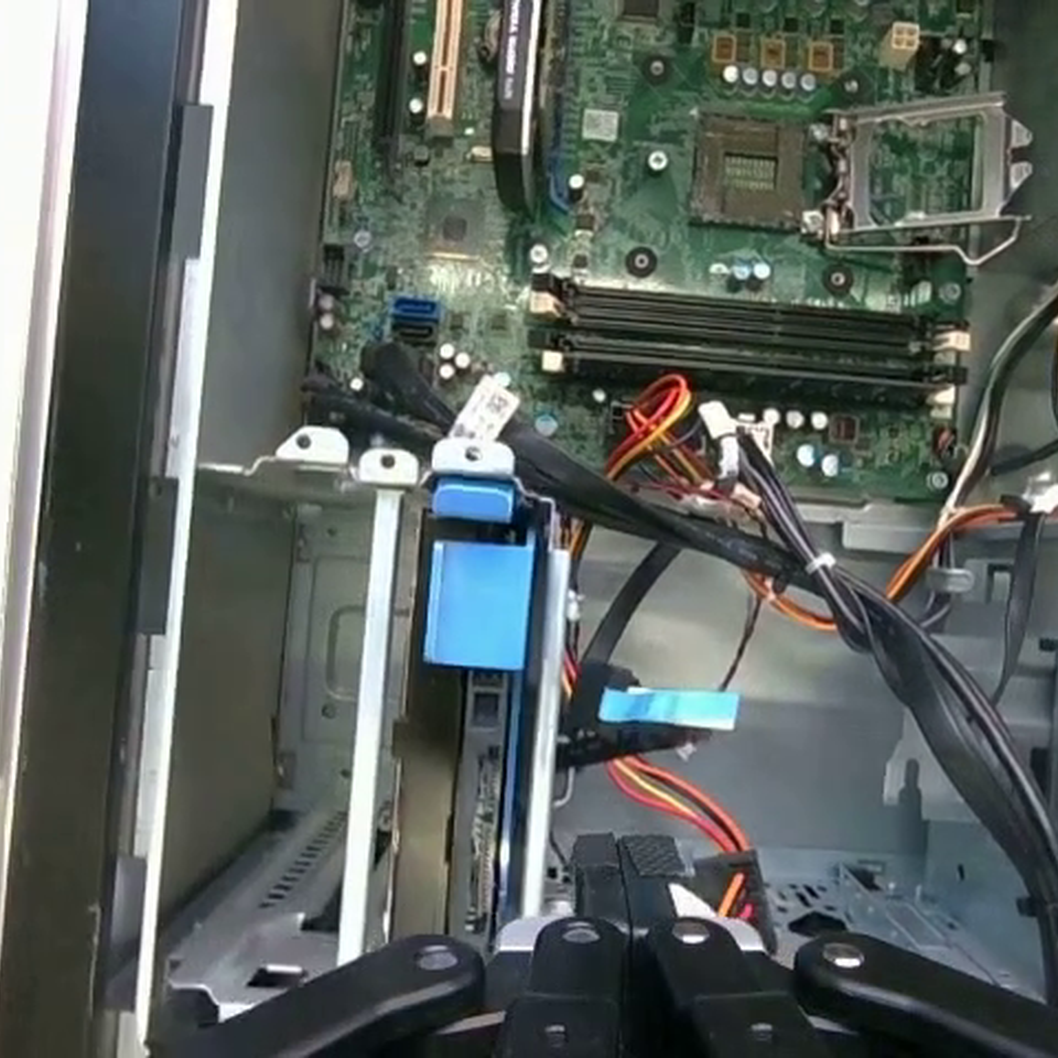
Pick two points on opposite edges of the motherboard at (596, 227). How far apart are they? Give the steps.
True span ≈ 23.7 cm
Opposite edges: (327, 208), (958, 254)
Span in pixels = √((958 - 327)² + (254 - 208)²) = 633 px
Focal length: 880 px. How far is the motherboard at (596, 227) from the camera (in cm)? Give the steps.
Depth = focal length × true span / span in pixels = 880 × 23.7 / 633 = 32.9 cm
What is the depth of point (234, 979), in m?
0.190
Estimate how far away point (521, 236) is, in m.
0.329
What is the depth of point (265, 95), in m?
0.247
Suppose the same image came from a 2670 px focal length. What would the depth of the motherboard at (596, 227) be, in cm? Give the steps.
Depth = focal length × true span / span in pixels = 2670 × 23.7 / 633 = 100.0 cm
